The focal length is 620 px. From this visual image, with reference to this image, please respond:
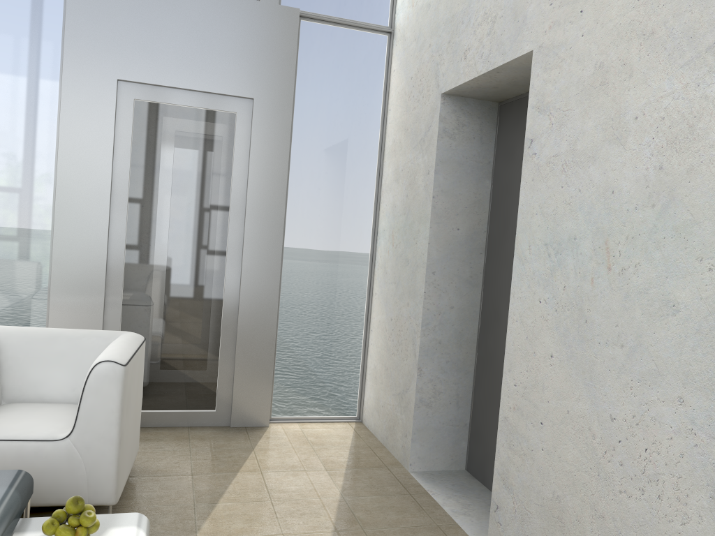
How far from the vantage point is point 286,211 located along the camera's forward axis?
162 inches

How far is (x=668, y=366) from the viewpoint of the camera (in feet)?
5.68

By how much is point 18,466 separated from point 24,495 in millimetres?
536

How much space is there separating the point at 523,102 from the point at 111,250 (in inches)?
99.0

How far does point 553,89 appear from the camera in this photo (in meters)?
2.35

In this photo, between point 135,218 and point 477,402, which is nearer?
point 477,402

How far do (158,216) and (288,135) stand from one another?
3.16ft

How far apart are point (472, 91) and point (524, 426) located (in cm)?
177

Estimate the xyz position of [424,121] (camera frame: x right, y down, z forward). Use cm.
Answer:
(39, -85, 356)

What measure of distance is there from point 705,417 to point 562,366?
0.62 m

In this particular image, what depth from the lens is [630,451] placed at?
1.85m

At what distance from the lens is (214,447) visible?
3.61 m

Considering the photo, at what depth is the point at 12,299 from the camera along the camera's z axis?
3680 millimetres

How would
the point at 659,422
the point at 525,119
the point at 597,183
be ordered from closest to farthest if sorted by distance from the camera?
the point at 659,422
the point at 597,183
the point at 525,119

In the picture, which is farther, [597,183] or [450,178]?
[450,178]

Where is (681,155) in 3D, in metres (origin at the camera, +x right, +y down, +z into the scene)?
(0.91, -0.31, 1.73)

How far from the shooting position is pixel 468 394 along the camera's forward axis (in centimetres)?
355

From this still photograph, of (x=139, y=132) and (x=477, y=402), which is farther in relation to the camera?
(x=139, y=132)

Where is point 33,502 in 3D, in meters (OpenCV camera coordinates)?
(-1.32, 0.95, 2.52)

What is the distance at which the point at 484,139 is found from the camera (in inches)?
136

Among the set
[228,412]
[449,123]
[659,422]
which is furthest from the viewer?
[228,412]

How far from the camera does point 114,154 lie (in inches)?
145

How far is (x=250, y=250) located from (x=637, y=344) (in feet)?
8.56
